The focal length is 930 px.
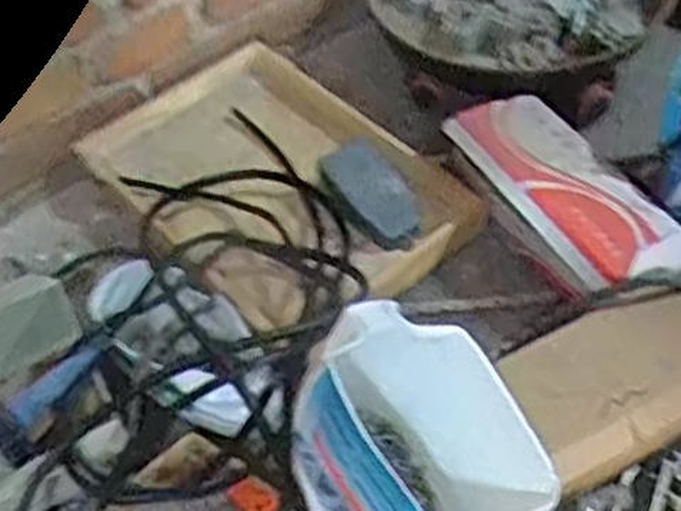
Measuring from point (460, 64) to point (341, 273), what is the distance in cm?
27.5

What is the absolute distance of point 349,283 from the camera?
85.7 centimetres

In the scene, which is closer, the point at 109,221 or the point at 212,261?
the point at 212,261

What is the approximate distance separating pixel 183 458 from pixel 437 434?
0.22 meters

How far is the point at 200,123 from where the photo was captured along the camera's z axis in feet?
3.33

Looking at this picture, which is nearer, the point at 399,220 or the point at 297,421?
the point at 297,421

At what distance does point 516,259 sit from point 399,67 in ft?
0.92

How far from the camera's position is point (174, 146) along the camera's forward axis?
1009mm

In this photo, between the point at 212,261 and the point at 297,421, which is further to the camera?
the point at 212,261

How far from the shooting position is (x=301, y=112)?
1.03 metres

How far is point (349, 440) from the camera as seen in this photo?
62.1cm

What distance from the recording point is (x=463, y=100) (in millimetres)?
1001

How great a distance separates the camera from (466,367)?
0.66m

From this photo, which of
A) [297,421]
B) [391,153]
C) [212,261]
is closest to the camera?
[297,421]

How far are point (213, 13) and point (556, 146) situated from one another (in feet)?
1.37

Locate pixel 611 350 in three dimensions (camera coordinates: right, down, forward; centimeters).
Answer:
(21.4, 7.5, 72.2)

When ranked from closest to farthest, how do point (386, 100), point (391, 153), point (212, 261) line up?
point (212, 261), point (391, 153), point (386, 100)

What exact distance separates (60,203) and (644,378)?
24.55 inches

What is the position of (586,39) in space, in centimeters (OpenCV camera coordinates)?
(25.8, -22.7, 96.5)

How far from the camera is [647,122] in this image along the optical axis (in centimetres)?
91.7

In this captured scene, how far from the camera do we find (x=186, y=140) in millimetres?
1011

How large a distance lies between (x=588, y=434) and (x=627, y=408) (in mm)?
35

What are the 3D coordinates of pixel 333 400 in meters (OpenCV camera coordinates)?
(-0.005, 0.099, 0.636)
